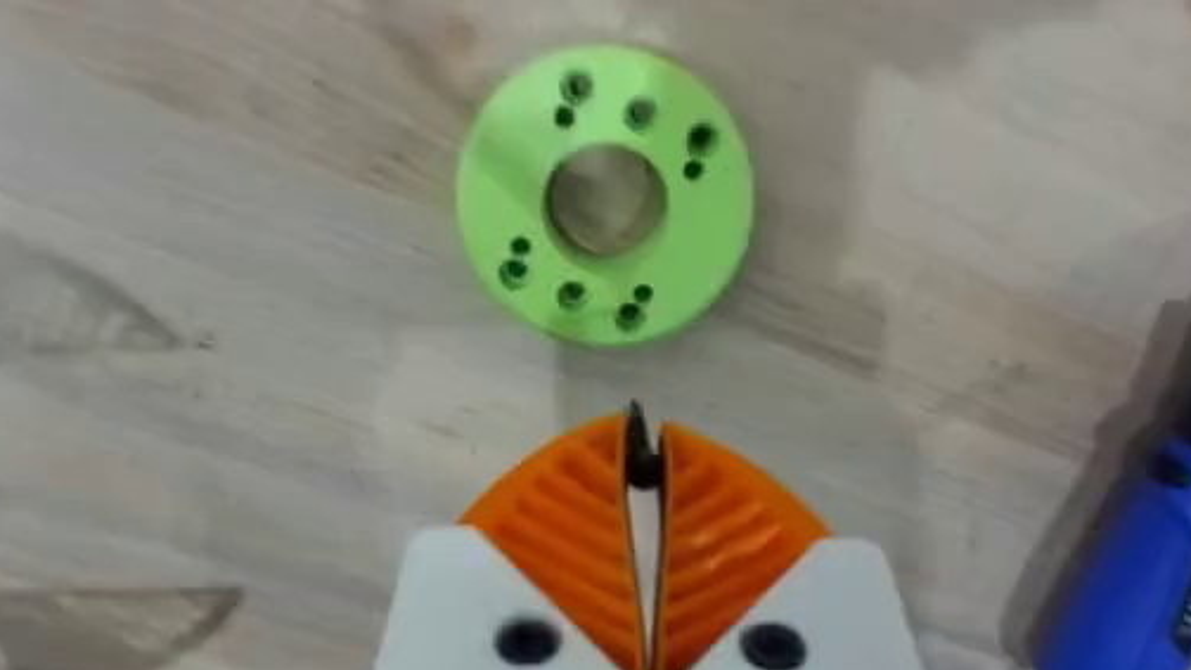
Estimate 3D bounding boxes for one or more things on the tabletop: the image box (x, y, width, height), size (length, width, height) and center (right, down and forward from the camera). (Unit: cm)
- green round disc: [457, 45, 296, 301]; [8.5, 8.4, 2.1]; [0.3, -4.1, 26.8] cm

